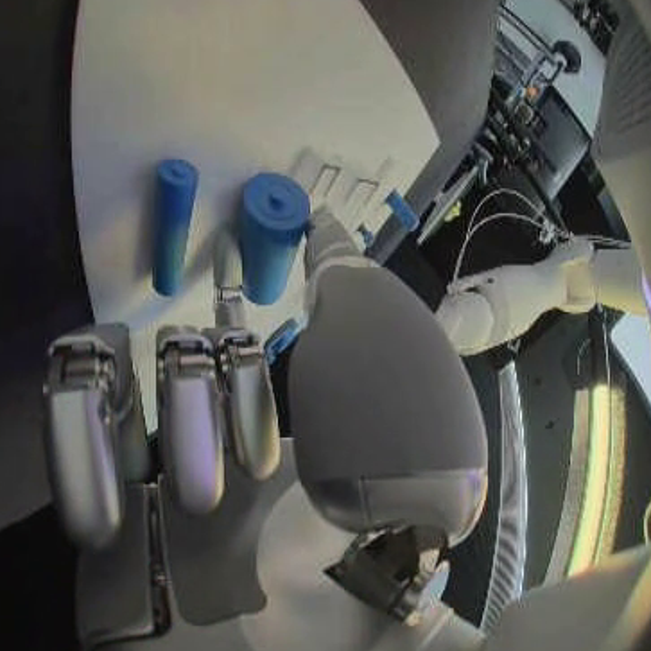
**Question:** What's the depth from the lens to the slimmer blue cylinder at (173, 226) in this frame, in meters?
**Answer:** around 0.069 meters

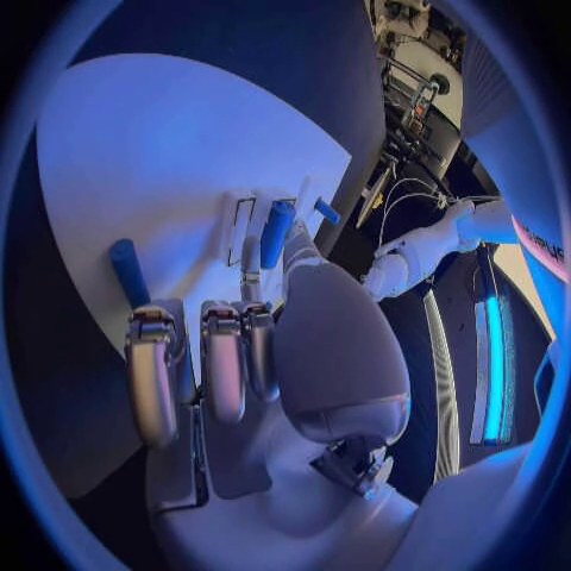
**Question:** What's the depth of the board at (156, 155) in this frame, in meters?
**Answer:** around 0.056 meters

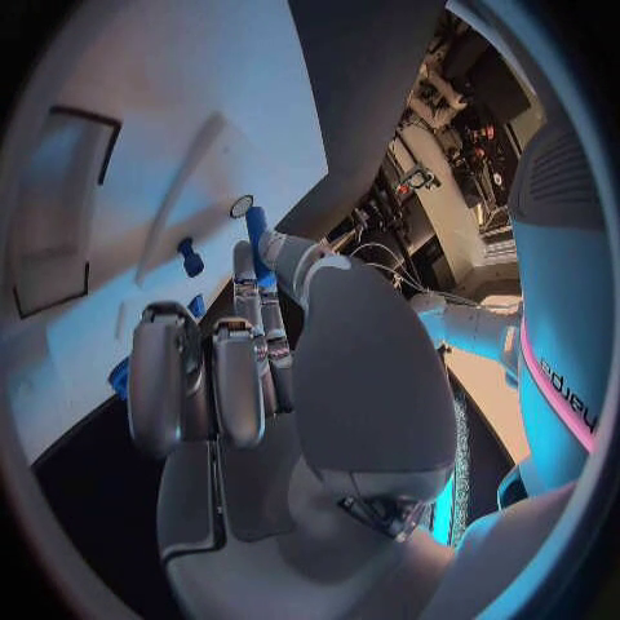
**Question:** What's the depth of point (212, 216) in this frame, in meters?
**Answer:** around 0.110 meters

